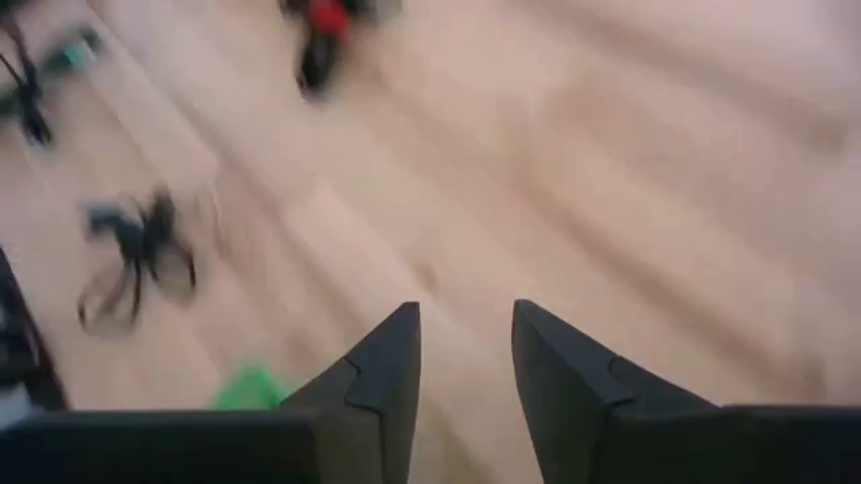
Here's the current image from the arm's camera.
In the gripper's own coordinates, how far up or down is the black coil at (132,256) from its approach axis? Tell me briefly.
Move 2.6 inches down.
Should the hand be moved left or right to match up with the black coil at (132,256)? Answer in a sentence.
Relative to my fingers, the black coil at (132,256) is on my left.
